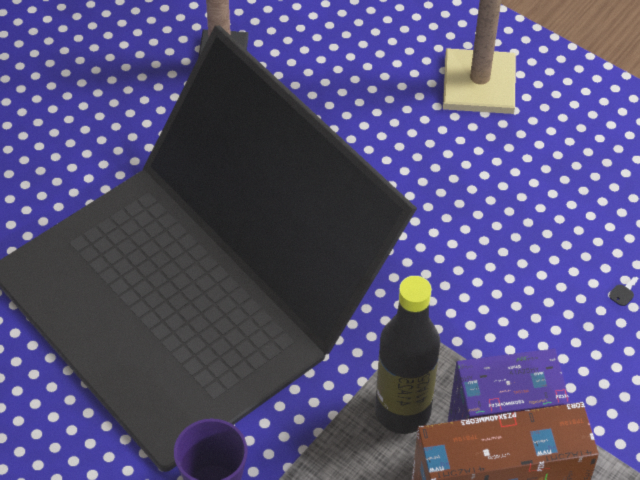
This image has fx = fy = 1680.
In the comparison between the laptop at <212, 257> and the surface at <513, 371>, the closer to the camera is the surface at <513, 371>.
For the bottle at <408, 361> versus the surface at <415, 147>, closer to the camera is the bottle at <408, 361>.
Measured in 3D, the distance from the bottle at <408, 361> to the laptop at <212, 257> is 0.33m.
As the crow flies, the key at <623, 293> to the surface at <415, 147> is 0.31m.
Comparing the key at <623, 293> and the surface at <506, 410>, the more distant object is the key at <623, 293>.
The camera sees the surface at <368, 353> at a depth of 1.82m.
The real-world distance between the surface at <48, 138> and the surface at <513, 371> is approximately 0.68m.
